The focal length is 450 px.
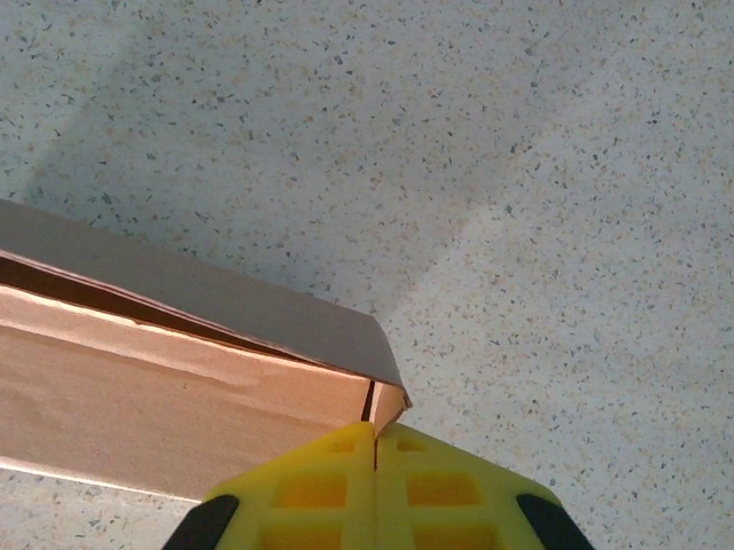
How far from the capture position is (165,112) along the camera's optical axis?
0.201 meters

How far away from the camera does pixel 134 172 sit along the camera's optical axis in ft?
0.649

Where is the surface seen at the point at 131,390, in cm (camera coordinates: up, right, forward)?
(-2.6, -5.7, 10.6)

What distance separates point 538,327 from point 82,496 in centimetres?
22.7

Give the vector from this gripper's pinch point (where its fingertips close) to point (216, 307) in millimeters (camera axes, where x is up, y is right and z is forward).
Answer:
(28, -37, 12)

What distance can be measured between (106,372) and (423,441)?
7.7 centimetres

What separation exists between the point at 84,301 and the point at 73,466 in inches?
1.57

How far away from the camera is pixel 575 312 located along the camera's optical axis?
0.778ft

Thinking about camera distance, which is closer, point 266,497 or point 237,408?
point 266,497

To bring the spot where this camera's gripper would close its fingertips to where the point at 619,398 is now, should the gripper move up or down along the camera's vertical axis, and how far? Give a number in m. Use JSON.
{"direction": "down", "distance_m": 0.030}

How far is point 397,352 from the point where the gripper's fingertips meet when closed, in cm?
12.7

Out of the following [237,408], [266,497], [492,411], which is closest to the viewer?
[266,497]

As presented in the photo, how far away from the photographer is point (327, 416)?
107 mm

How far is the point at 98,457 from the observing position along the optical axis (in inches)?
4.18

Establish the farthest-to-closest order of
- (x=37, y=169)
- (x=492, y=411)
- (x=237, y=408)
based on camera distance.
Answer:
(x=492, y=411) → (x=37, y=169) → (x=237, y=408)

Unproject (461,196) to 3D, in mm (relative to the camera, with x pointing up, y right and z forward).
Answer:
(42, 47, 226)

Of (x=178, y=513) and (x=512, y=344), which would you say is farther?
(x=512, y=344)

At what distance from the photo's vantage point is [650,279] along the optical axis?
246 millimetres

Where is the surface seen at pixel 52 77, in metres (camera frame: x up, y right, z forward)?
(0.088, -0.137, 0.192)

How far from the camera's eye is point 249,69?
20.7 centimetres

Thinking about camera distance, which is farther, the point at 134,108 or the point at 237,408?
the point at 134,108

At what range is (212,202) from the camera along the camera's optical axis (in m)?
0.204

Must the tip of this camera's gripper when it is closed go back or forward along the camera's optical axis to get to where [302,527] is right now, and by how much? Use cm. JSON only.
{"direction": "back", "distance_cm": 3.4}

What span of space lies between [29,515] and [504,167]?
269mm

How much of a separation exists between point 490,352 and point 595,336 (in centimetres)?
6.1

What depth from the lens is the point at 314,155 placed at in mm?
213

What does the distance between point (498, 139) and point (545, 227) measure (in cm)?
5.2
